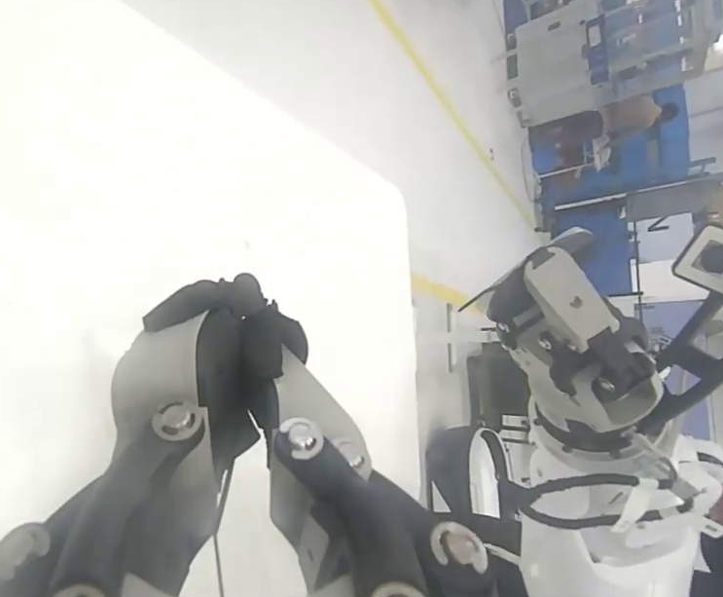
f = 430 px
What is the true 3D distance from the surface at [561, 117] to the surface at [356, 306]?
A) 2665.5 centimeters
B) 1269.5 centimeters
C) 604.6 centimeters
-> C)
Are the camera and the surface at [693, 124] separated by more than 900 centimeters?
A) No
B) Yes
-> A)
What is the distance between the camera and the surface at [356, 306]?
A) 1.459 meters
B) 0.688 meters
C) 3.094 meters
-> B)
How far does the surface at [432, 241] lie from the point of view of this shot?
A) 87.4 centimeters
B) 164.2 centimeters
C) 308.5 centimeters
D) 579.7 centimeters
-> C)
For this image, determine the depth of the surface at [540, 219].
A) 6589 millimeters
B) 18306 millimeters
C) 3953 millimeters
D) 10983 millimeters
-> A)
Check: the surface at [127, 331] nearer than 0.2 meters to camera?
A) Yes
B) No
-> B)
